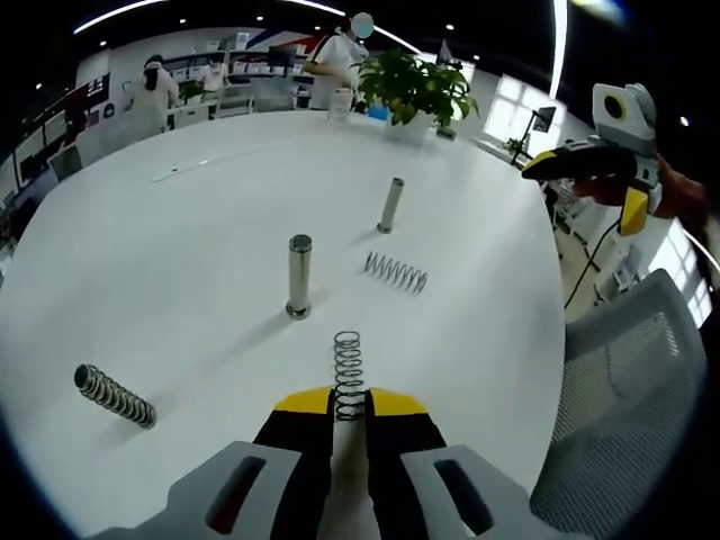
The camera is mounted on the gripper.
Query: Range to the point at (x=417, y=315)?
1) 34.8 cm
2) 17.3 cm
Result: 2
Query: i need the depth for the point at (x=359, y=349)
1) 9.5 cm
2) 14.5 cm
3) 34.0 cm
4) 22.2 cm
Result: 2
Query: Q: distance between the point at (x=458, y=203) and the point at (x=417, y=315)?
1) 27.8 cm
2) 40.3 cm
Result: 1
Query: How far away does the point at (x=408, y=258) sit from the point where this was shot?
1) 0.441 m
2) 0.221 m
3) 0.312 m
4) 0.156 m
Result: 2
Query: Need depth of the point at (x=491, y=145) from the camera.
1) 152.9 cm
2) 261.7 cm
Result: 2
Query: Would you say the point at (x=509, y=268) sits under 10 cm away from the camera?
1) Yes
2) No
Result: 2
